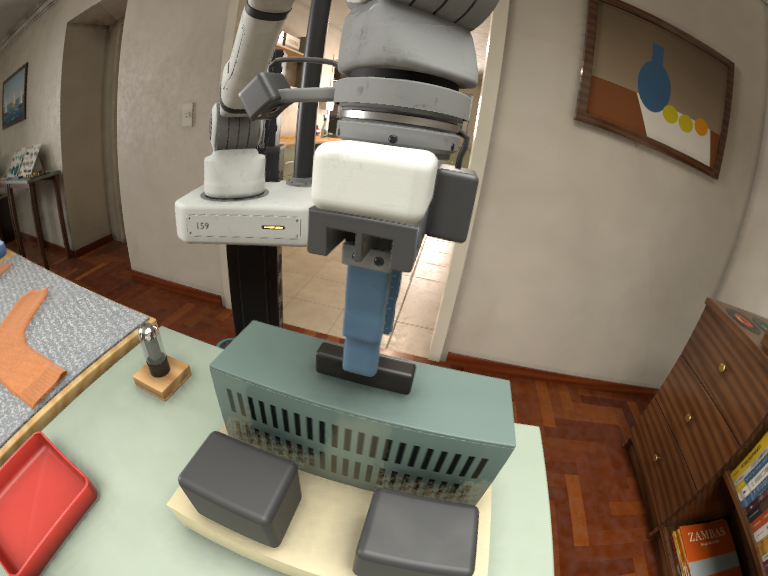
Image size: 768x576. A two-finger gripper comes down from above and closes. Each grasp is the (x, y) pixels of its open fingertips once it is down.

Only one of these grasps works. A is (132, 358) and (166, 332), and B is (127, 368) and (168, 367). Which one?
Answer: A

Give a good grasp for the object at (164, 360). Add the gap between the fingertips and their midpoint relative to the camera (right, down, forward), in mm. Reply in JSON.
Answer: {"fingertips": [[133, 347], [172, 347]], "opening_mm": 56, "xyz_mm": [-285, 74, 343]}

